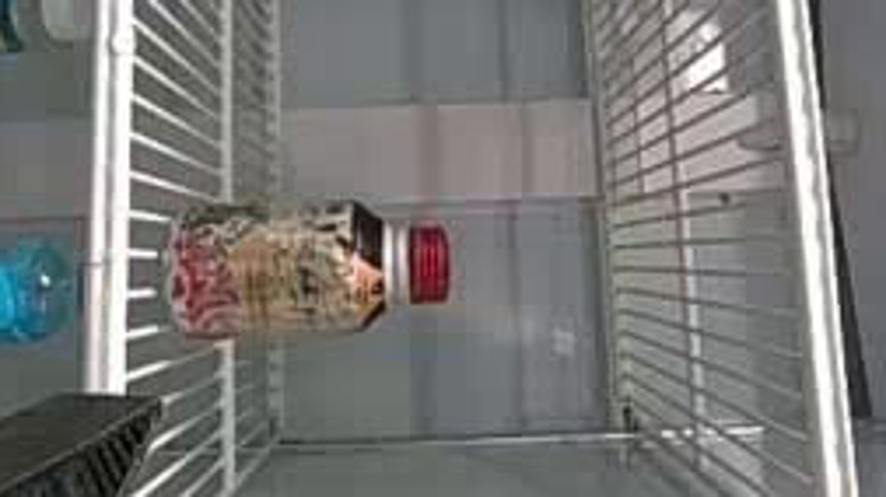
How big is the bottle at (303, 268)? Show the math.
Real span ≈ 13.0 cm
Opposite edges: (166, 272), (449, 264)
Span in the image = √((449 - 166)² + (272 - 264)²) = 283 px
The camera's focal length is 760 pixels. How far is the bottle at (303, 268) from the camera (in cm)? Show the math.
Depth = focal length × real span / span in the image = 760 × 13.0 / 283 = 34.9 cm
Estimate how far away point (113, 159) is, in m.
0.303
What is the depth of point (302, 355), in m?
0.623
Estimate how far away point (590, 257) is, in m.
0.640
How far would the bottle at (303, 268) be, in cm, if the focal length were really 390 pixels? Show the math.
Depth = focal length × real span / span in the image = 390 × 13.0 / 283 = 17.9 cm
